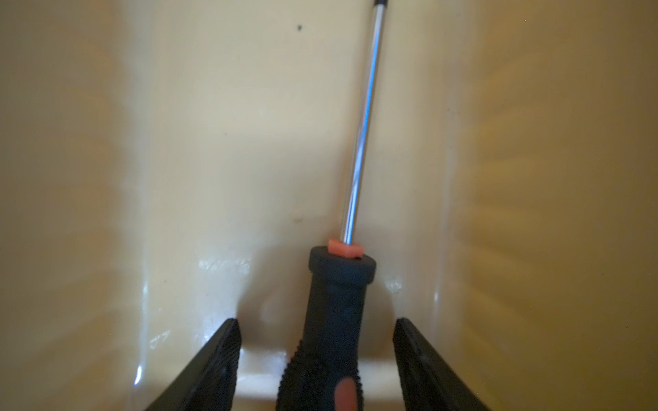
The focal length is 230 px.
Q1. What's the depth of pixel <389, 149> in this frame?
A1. about 4 inches

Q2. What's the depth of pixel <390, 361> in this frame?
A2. about 4 inches

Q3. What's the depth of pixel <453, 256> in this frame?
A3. about 4 inches

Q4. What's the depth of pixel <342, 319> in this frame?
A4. about 3 inches

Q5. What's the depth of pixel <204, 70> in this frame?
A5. about 4 inches

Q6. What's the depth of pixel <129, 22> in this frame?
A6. about 3 inches

